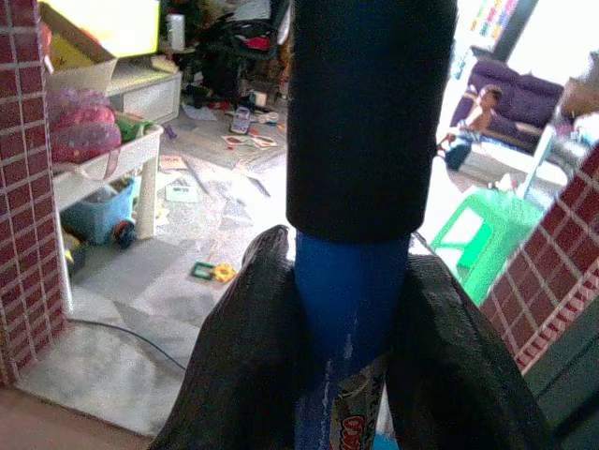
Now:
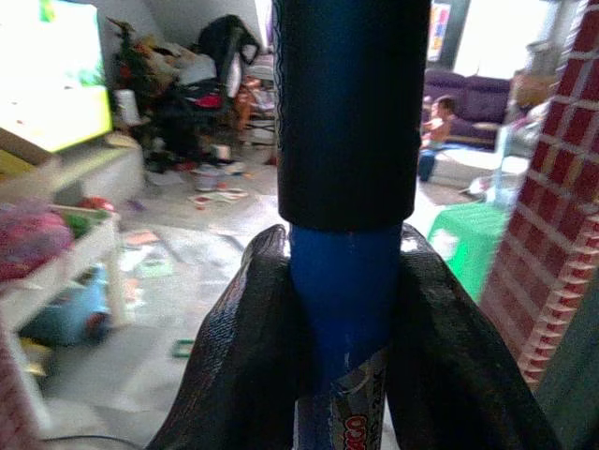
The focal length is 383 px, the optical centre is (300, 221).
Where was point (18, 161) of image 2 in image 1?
[78, 55]
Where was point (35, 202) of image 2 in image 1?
[92, 95]
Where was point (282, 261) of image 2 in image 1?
on the gripper
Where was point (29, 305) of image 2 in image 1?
[78, 190]
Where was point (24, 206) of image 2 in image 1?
[83, 97]
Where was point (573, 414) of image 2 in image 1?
[585, 375]
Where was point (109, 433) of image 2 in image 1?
[126, 327]
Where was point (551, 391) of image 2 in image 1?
[571, 350]
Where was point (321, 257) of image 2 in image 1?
on the gripper
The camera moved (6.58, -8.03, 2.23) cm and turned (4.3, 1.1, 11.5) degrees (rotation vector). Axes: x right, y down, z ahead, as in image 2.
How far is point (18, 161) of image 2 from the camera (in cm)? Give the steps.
Match in image 1: (78, 55)
Lens distortion: small
Without the rotation = (78, 55) rotated by (-4.3, -1.1, -11.5) degrees = (48, 133)
Shift in x = 48 - 18 = 30 px
Pixels from centre = 48 - 300 = -252 px
Depth = (focal length · move right - pixels from centre · move ahead) / shift = (383 · 6.58 - (-252) · 2.23) / 30 = (2520.14 - (-561.96)) / 30 = 3082.1 / 30 = 102.7 cm
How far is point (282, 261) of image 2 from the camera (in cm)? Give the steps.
Match in image 1: it moves with the camera, so can't triangulate
Depth ≈ 7.1 cm
